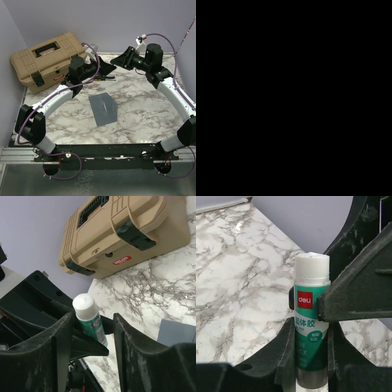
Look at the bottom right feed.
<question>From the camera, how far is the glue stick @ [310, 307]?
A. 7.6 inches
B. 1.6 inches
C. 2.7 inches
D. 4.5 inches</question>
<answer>D</answer>
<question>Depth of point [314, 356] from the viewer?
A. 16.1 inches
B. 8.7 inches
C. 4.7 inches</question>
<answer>C</answer>
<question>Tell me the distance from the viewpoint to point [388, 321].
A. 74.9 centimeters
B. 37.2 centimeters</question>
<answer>A</answer>
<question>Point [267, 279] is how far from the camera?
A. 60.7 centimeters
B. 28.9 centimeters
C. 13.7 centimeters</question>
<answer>A</answer>
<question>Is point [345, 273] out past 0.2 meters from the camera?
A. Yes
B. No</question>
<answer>B</answer>
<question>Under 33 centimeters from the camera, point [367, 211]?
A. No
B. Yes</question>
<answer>B</answer>
